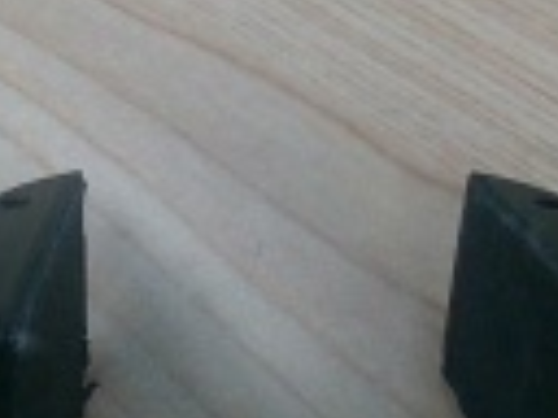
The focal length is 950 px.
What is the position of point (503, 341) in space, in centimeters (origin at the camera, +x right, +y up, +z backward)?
(1.9, -1.2, -8.5)

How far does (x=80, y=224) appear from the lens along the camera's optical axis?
0.295ft

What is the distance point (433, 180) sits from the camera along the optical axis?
124 millimetres

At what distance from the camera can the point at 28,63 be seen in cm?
13.0

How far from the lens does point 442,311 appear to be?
115mm

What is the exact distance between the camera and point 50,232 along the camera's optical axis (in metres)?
0.079

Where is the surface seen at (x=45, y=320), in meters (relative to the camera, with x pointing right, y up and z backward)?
(-0.019, -0.009, -0.074)

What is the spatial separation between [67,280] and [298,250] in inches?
1.55

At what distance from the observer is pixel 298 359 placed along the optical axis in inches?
4.35

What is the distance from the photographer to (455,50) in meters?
0.135

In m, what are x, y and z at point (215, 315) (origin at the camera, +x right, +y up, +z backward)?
(-0.008, -0.013, -0.113)

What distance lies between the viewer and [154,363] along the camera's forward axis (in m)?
0.109

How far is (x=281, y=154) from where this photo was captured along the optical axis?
125 mm
